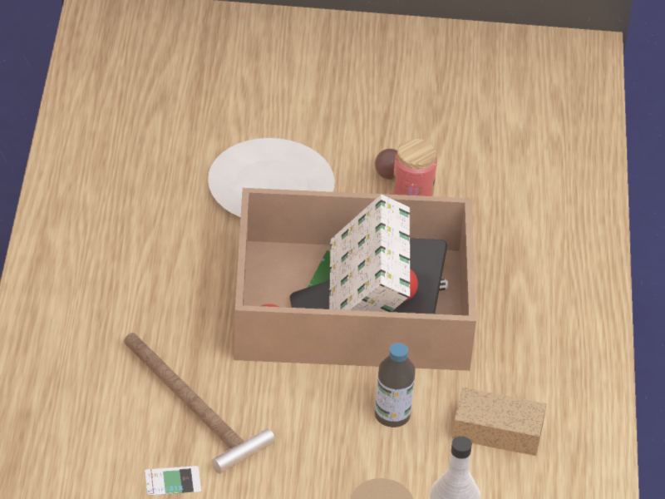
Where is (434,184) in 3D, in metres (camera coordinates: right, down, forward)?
(0.182, -0.117, 4.428)

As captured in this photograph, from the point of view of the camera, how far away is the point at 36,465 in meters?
3.993

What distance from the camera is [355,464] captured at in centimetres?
402.9

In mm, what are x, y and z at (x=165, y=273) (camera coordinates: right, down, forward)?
(-292, 41, 4324)

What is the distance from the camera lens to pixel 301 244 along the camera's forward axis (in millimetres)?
4390

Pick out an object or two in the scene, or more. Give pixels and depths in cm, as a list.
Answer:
- plate (267, 170): 452.4 cm
- bottle (395, 387): 402.5 cm

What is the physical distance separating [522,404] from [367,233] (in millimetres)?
398

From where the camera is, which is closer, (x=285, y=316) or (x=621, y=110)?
(x=285, y=316)

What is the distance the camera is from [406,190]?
4408mm

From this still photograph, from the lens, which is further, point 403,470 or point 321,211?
point 321,211

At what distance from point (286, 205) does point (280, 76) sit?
1.545 ft

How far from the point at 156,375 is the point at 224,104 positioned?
0.715m

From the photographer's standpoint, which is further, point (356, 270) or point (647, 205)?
point (647, 205)

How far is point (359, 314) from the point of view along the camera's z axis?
161.66 inches

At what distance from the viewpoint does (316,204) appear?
4.324 meters

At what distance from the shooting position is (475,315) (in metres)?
4.118

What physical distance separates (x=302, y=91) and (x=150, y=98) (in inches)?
11.41

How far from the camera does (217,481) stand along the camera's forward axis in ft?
13.082
